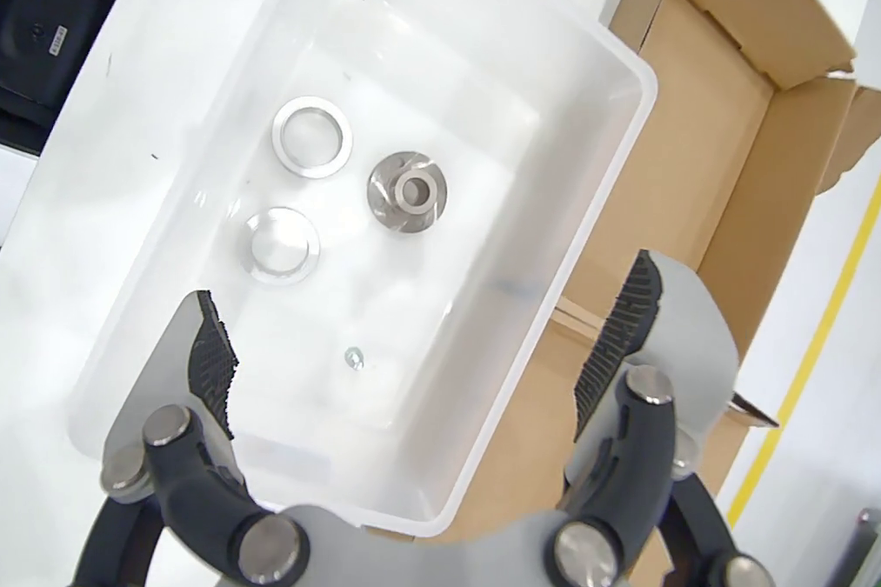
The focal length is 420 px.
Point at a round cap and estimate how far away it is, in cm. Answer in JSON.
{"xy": [282, 243], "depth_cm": 27.4}
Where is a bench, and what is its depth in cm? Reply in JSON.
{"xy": [8, 293], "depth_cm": 23.0}
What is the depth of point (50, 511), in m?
0.25
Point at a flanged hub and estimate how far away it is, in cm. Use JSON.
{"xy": [406, 190], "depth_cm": 28.2}
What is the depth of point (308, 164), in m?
0.27
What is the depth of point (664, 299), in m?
0.09
